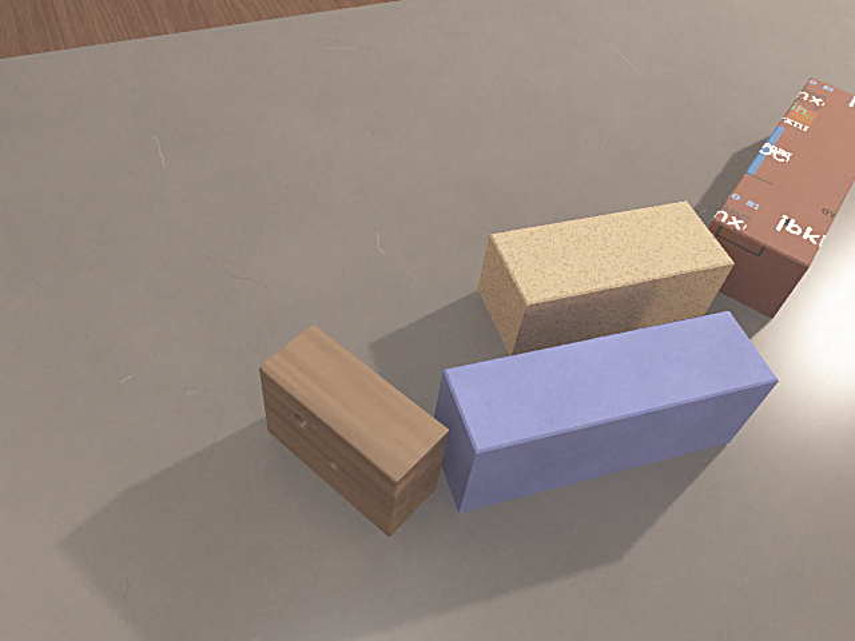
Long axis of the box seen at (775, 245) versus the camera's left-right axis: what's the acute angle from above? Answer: approx. 55 degrees
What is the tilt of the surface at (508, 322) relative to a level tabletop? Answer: approx. 90 degrees
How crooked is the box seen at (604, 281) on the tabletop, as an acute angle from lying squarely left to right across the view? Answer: approx. 18 degrees
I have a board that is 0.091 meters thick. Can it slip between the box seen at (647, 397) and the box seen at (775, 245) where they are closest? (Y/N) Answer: N
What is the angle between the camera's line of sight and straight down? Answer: approx. 39 degrees
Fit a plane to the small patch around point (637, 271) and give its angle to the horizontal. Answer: approx. 0 degrees
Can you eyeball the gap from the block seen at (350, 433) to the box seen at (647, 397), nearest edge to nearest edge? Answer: approx. 0.005 meters
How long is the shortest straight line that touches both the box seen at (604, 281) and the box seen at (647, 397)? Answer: approx. 0.027 meters
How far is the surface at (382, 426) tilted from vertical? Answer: approx. 90 degrees
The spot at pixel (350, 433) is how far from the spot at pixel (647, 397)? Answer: approx. 0.098 meters
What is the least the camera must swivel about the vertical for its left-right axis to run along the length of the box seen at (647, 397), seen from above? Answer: approx. 18 degrees
